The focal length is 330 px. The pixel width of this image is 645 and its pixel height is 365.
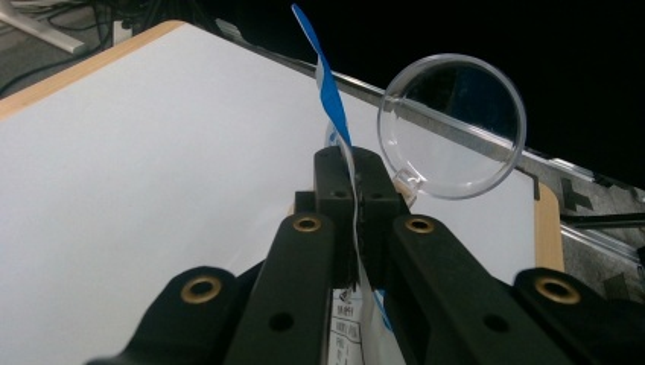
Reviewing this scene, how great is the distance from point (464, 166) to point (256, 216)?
0.582 ft

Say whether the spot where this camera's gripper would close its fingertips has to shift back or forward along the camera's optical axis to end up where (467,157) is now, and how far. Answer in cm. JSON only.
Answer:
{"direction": "forward", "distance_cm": 7.9}

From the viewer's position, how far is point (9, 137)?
0.947 feet

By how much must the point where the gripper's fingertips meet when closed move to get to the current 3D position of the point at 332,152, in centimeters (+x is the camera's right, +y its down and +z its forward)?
(-0.1, -0.6, 1.8)

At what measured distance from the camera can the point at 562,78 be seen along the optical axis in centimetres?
103.5

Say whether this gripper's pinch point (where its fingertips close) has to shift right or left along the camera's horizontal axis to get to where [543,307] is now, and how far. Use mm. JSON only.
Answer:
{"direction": "right", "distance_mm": 34}

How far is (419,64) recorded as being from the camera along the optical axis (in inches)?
6.95

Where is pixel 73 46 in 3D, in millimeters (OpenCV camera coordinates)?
(-1038, -568, 1366)

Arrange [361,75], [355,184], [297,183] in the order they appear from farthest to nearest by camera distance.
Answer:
[361,75] > [297,183] > [355,184]

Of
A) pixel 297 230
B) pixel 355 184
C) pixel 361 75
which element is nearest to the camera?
pixel 297 230

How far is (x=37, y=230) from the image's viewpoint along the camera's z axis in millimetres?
245

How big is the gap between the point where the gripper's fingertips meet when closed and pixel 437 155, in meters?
0.109

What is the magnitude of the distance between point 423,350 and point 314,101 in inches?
14.63

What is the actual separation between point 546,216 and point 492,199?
79 millimetres

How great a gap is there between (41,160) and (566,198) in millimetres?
1776

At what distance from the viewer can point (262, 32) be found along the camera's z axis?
49.35 inches

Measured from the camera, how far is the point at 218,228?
0.904 feet

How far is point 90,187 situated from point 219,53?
0.790ft

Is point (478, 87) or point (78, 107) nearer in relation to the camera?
point (478, 87)

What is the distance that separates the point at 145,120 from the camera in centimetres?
33.3

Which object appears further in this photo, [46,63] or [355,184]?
[46,63]

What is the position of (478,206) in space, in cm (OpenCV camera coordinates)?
(16.9, 2.6, 35.6)

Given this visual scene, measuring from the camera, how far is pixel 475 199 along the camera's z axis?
360mm

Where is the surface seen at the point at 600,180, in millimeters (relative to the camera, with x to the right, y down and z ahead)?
(1309, -10, 1543)

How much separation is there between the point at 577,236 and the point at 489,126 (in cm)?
148.2

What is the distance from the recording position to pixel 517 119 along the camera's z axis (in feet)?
0.527
